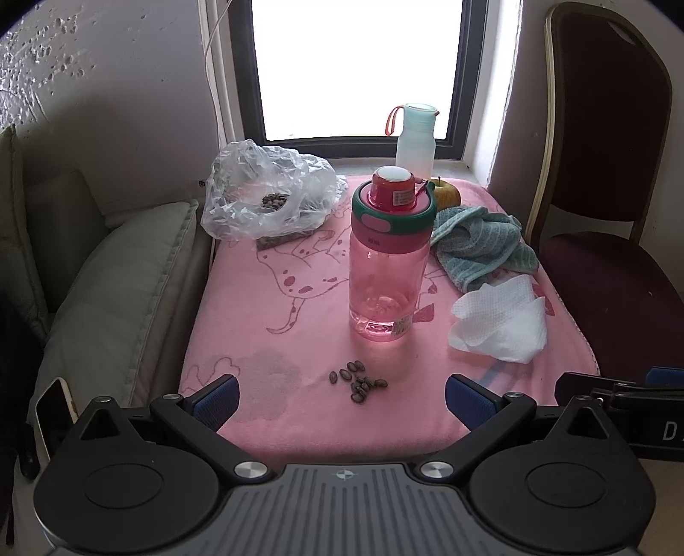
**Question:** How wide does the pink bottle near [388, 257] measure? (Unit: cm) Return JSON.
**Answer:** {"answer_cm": 7.1}

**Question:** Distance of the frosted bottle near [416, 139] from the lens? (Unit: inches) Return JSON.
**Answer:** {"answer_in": 18.9}

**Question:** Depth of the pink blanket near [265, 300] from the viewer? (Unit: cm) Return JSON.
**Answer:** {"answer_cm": 38.7}

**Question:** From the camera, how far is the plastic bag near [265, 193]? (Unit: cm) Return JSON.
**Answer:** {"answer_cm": 48.8}

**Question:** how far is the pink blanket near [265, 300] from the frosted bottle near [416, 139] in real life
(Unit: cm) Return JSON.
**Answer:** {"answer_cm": 35.9}

